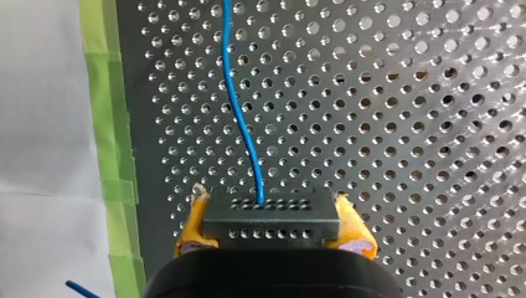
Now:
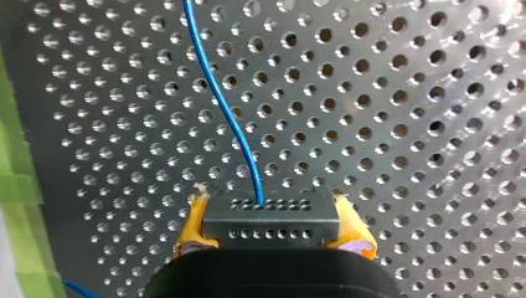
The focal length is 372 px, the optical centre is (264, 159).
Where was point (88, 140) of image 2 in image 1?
[181, 160]
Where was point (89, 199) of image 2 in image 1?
[176, 203]
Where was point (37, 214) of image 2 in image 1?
[134, 211]
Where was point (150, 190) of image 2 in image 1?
hidden
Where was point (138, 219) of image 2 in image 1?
hidden
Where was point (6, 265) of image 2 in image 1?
[101, 248]
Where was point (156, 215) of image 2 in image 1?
hidden
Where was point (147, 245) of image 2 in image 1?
hidden
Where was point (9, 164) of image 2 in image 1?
[117, 172]
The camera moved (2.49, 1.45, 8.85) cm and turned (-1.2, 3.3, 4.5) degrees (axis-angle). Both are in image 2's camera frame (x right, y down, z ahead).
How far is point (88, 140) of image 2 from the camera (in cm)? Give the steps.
In image 1: (181, 160)
Lens distortion: small
Corrected for the turn = (181, 160) rotated by (1.2, -3.3, -4.5) degrees = (158, 160)
Parallax in x = 158 − 88 = 70 px
Pixels from centre = 158 − 264 = -106 px
Depth = (focal length × move right − pixels from centre × move ahead) ÷ parallax = (372 × 2.49 − (-106) × 8.85) ÷ 70 = (926.28 − (-938.1)) ÷ 70 = 1864.38 ÷ 70 = 26.6 cm
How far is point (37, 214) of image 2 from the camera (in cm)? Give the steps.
In image 1: (134, 211)
Lens distortion: small
Corrected for the turn = (134, 211) rotated by (1.2, -3.3, -4.5) degrees = (114, 215)
Parallax in x = 114 − 37 = 77 px
Pixels from centre = 114 − 264 = -150 px
Depth = (focal length × move right − pixels from centre × move ahead) ÷ parallax = (372 × 2.49 − (-150) × 8.85) ÷ 77 = (926.28 − (-1327.5)) ÷ 77 = 2253.78 ÷ 77 = 29.3 cm
